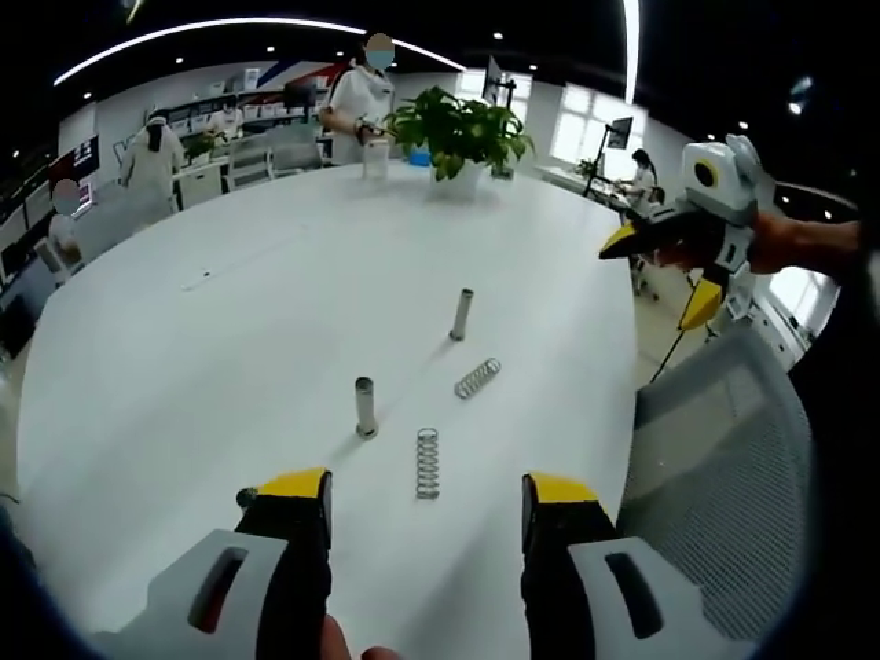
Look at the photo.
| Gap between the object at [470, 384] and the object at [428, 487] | 42 mm |
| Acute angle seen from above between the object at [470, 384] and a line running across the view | 47° |
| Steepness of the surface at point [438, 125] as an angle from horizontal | 81° |
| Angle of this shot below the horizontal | 39° |
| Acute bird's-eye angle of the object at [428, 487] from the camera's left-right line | 87° |
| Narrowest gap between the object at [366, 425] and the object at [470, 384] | 74 mm |
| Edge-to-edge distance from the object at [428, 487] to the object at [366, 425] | 30 mm |
